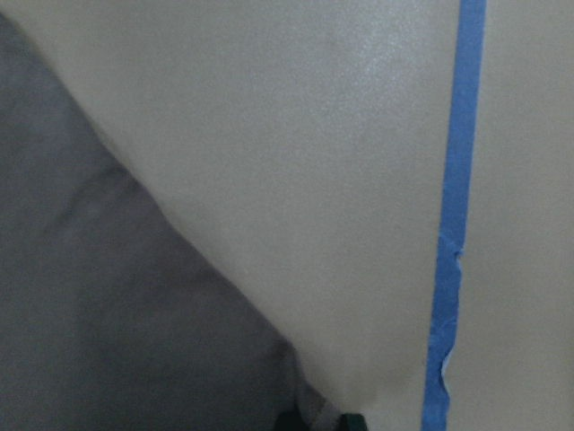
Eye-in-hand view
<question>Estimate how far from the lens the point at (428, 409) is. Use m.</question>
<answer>0.152</answer>
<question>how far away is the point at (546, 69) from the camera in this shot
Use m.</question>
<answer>0.157</answer>
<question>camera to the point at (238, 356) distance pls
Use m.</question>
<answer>0.150</answer>
